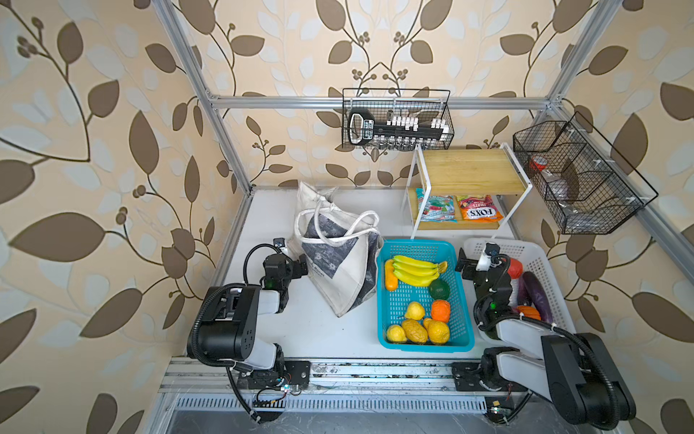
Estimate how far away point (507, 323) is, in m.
0.610
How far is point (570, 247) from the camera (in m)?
0.880
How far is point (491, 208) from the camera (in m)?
0.915
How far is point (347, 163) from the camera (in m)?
1.165
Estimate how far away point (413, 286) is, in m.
0.923
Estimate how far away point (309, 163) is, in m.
1.162
